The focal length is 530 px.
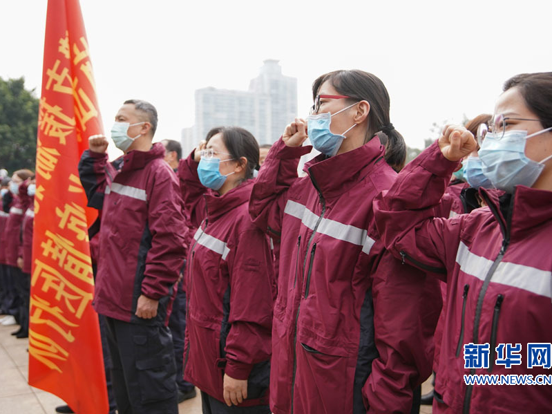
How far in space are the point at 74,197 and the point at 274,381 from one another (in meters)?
2.47

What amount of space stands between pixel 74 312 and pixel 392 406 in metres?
2.83

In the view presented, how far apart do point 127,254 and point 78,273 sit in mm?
673

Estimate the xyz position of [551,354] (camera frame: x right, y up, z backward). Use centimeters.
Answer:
(74, -39, -144)

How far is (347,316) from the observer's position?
2043 millimetres

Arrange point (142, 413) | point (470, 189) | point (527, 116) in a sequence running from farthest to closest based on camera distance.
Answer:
point (142, 413), point (470, 189), point (527, 116)

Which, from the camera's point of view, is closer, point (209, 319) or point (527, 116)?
point (527, 116)

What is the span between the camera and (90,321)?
3.96 metres

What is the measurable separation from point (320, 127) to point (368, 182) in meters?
0.33

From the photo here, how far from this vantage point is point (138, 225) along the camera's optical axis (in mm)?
3581

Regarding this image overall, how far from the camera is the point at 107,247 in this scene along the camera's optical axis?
11.7 feet

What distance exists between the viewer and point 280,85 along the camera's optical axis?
1081 inches

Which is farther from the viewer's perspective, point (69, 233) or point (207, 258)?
point (69, 233)

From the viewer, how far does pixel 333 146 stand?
233 centimetres

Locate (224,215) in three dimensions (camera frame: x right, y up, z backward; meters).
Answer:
(-0.29, -0.05, -3.04)

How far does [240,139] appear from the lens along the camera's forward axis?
3.33 metres

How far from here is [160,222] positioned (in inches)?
139

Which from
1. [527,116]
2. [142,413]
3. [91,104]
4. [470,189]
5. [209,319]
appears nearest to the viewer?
[527,116]

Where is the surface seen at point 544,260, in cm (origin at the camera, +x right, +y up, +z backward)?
(73, -14, -146)

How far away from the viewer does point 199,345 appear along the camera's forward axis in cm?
288

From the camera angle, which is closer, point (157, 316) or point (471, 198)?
point (471, 198)

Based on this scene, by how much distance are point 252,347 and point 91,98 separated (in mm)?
2718

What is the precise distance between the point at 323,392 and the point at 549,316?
902 millimetres
